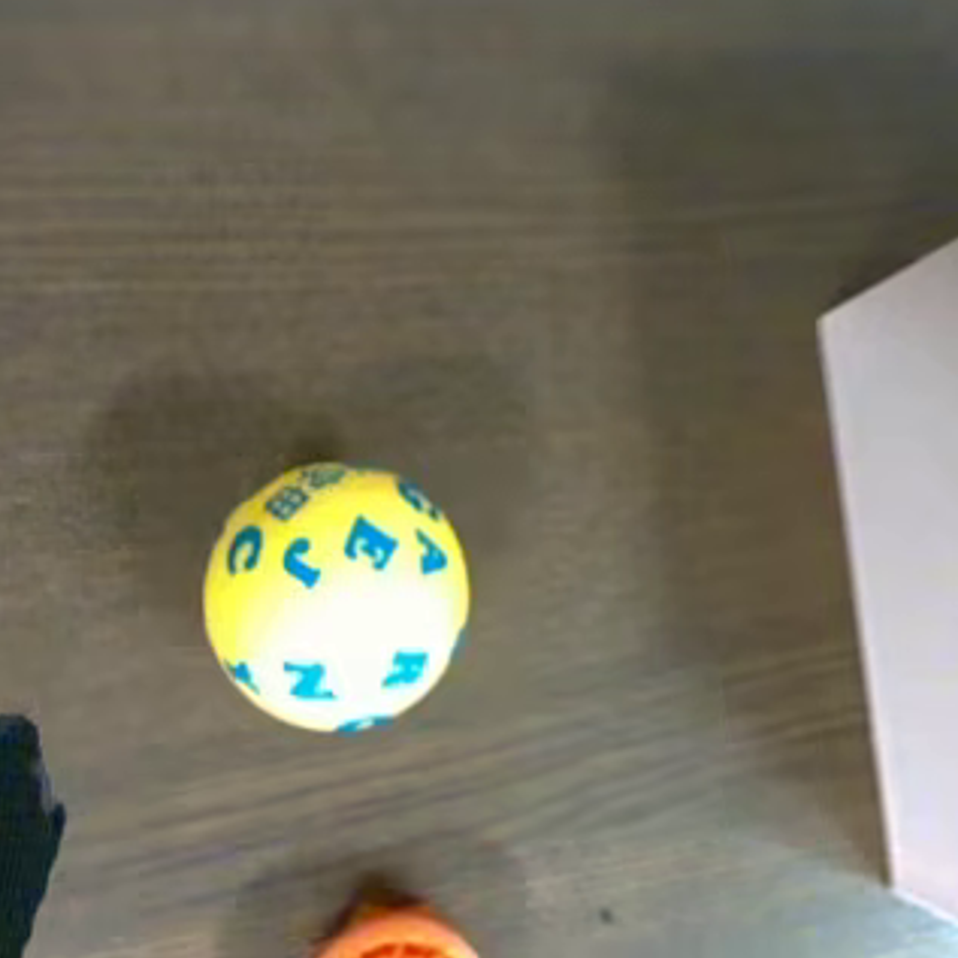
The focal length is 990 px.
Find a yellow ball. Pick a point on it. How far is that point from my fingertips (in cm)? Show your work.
Where the fingertips would meet: at (521, 766), depth ≈ 9.5 cm
Yellow ball: at (333, 581), depth ≈ 22.3 cm
Forward = object depth - fingertip depth = 22.3 - 9.5 = 12.8 cm
Right of the fingertips ≈ -4.4 cm
Down from the fingertips ≈ 0.3 cm
Distance = √(forward² + right² + down²) = √(12.8² + (-4.4)² + 0.3²) = 13.5 cm
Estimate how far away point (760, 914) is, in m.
0.293
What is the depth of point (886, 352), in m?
0.293
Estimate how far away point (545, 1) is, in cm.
33.7
